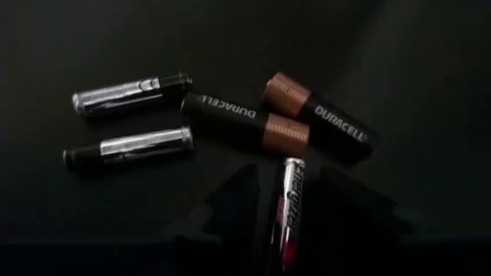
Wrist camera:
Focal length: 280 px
Need to know how long the silver battery at 130,148 is before moving on.
a) 2.0 inches
b) 1.2 inches
c) 3.6 inches
Answer: b
What's the Duracell battery at 248,127's width?
Answer: 0.5 inches
What is the longest measurement of the Duracell battery at 248,127?
a) 2.7 inches
b) 1.8 inches
Answer: b
If I'm looking through this camera, how far away is the silver battery at 130,148?
a) 3.6 inches
b) 12.1 inches
c) 5.4 inches
d) 8.1 inches
Answer: a
Can you estimate how far the silver battery at 130,148 is from the Duracell battery at 248,127?
a) 0.4 inches
b) 1.5 inches
c) 3.0 inches
d) 0.8 inches
Answer: b
